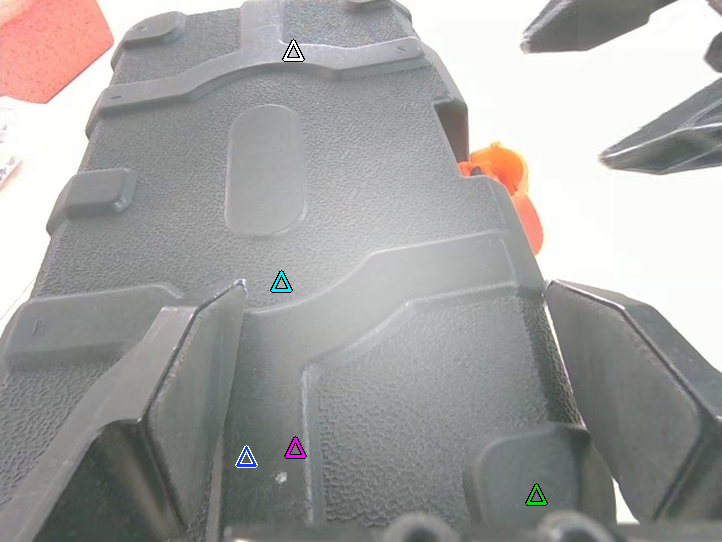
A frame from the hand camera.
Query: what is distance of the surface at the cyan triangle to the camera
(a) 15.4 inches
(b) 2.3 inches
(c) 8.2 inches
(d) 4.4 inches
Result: d
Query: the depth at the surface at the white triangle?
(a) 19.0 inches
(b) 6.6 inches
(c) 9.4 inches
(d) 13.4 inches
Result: b
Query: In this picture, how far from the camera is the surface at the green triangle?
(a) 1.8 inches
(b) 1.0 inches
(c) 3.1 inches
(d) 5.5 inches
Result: c
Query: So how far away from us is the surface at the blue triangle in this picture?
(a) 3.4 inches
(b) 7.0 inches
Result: a
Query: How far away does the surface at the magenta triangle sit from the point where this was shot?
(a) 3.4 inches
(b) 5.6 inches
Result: a
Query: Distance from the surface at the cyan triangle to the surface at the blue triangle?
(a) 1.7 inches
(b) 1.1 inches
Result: a
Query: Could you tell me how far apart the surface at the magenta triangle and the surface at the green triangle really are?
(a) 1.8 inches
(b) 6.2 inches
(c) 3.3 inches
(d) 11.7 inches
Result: a
